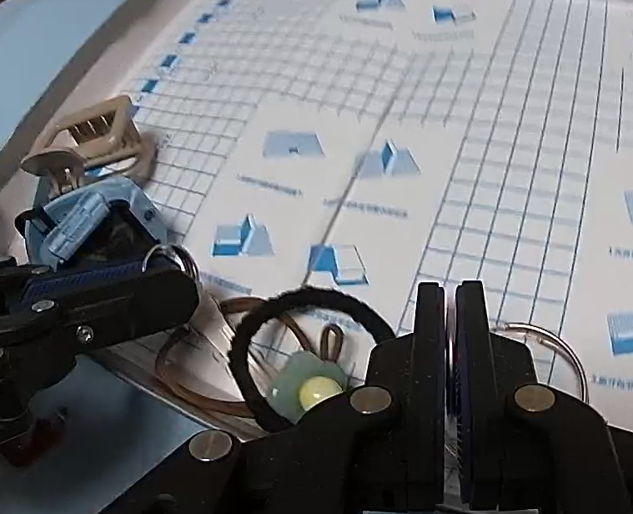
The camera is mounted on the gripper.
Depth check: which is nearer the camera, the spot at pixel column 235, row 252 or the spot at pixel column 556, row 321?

the spot at pixel column 556, row 321

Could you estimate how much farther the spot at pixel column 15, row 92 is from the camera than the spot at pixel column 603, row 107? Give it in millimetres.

about 117 millimetres

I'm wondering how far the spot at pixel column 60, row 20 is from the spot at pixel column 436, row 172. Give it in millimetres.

about 306 millimetres

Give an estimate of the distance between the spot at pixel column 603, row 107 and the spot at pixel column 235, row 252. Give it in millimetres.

about 157 millimetres

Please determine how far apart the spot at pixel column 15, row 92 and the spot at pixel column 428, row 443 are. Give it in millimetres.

about 338 millimetres

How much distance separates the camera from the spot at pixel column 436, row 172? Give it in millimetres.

about 185 millimetres

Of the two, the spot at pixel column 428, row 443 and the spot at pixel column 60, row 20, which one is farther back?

the spot at pixel column 60, row 20

